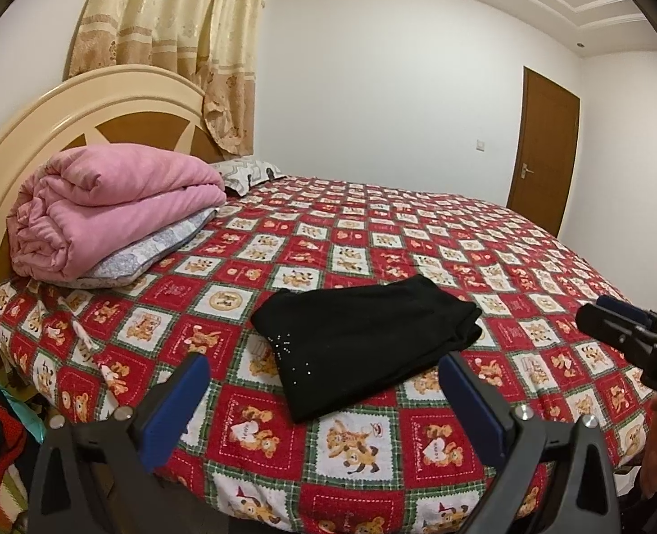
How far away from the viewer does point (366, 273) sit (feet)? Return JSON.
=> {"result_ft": 1.8}
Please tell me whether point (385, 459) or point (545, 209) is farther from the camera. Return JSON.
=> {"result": "point (545, 209)"}
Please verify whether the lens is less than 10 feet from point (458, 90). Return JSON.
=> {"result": true}
